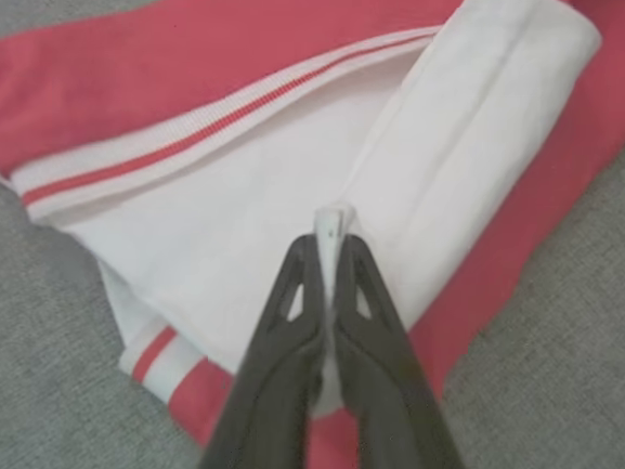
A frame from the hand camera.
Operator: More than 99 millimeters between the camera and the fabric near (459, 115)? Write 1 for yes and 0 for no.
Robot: 1
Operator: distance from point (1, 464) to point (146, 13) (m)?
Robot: I get 0.135 meters.
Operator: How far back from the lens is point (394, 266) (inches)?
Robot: Point (394, 266) sits about 4.5 inches away.
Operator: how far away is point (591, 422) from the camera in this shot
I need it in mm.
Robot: The depth is 141 millimeters.
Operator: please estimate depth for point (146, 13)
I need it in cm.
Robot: Somewhere near 17.0 centimeters.
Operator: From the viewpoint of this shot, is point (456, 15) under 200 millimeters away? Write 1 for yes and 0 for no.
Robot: 1
